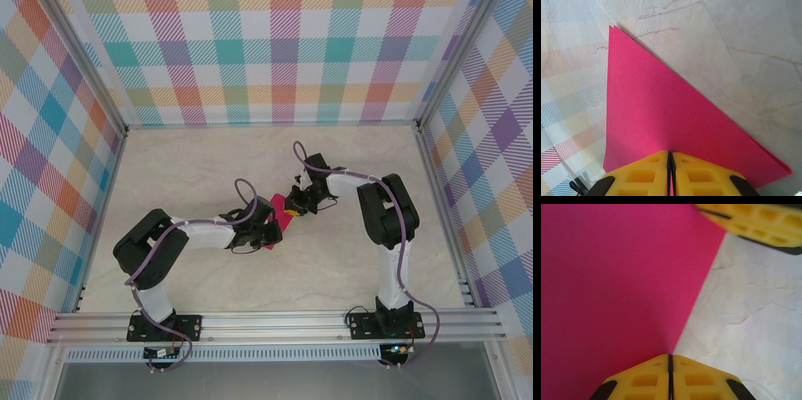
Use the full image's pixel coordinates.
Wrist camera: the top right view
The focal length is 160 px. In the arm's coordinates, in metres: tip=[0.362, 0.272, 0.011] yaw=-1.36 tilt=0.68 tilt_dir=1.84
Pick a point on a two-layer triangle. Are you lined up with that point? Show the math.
Two-layer triangle: pixel (663, 110)
Where the gripper would land if lowered vertically: (673, 158)
Offset right in the image: about -0.004 m
Offset up in the image: about 0.033 m
Image right, in the arm's axes = (cos(yaw), sin(yaw)) = (cos(-1.36), sin(-1.36)) = (0.209, -0.978)
Image up, in the arm's axes = (-sin(yaw), cos(yaw)) = (0.978, 0.209)
Move = offset right * image right + offset up * image up = -0.004 * (0.209, -0.978) + 0.033 * (0.978, 0.209) = (0.031, 0.011) m
Goal = tip + move = (0.362, 0.272) + (0.031, 0.011) = (0.393, 0.283) m
Length of the move = sqrt(0.031^2 + 0.011^2) = 0.033 m
Lined up (within 0.02 m)? 0.033 >= 0.02, so no
